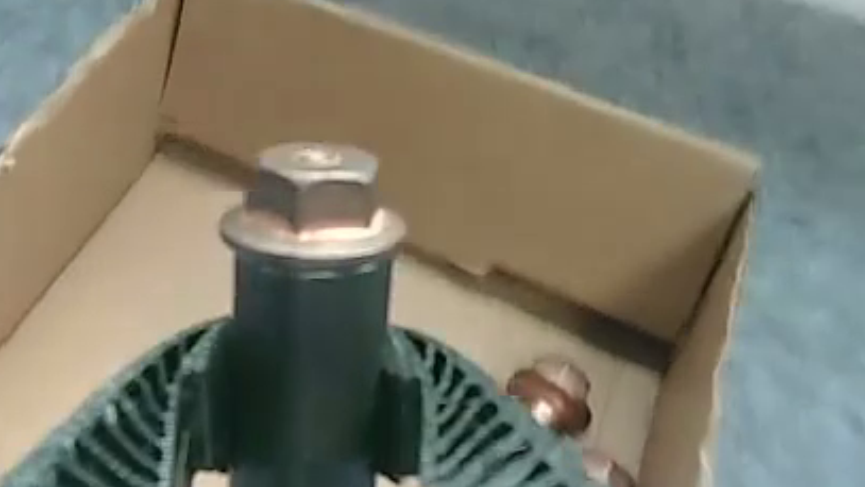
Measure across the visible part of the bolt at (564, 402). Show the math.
Real span ≈ 1.8 cm
Endpoints: (529, 367), (588, 426)
Apparent span = √((588 − 529)² + (426 − 367)²) = 83 px
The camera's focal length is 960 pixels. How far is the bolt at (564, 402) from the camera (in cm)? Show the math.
Distance = focal length × real span / apparent span = 960 × 1.8 / 83 = 20.8 cm
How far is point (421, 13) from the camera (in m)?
0.330
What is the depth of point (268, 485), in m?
0.111
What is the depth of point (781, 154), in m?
0.304
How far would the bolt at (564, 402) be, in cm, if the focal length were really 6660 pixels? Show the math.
Distance = focal length × real span / apparent span = 6660 × 1.8 / 83 = 144.4 cm
